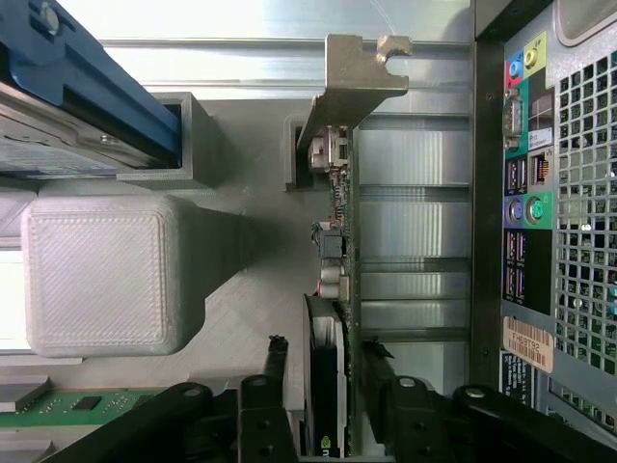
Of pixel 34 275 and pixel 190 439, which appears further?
pixel 190 439

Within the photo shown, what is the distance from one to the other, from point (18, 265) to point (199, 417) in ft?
0.50

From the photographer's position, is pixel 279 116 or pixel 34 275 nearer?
pixel 34 275

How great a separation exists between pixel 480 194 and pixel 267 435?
16.4 cm

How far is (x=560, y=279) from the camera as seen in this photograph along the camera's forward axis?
0.508 ft

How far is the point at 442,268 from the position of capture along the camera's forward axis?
21.3 cm

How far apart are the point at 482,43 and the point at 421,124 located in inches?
1.90

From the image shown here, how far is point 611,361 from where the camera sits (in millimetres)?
130

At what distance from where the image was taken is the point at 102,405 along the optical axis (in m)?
0.19

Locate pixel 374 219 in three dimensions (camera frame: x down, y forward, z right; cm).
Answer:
(-0.9, 21.2, 3.7)

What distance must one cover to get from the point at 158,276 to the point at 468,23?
0.724 feet

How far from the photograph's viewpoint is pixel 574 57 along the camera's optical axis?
0.15 meters

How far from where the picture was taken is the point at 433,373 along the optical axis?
214mm

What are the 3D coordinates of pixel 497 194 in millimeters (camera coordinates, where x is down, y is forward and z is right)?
(-21, 194, 98)

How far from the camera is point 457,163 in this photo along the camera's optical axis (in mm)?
211

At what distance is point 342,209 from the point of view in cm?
13.5

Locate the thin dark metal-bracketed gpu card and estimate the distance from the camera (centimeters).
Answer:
(336, 232), 13.5 centimeters

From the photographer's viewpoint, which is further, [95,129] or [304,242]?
[304,242]
